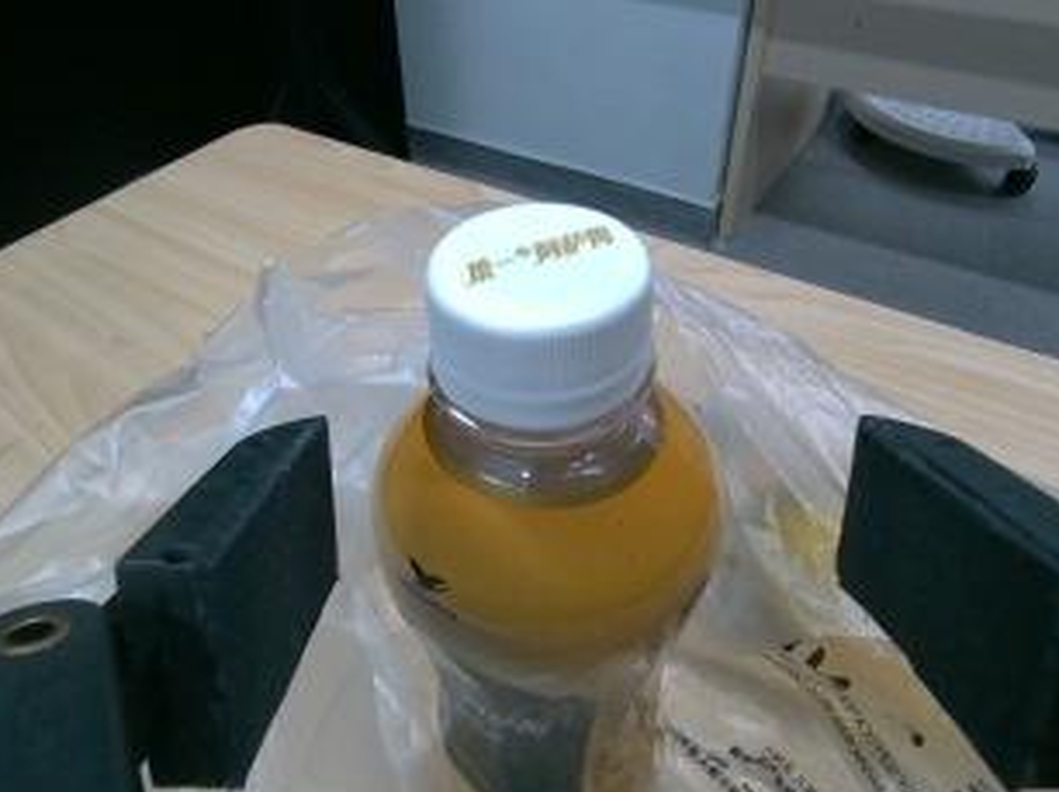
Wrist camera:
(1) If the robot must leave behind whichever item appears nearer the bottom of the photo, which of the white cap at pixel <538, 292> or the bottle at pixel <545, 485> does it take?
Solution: the white cap
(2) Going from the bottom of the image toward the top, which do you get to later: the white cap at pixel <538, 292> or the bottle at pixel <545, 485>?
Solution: the white cap
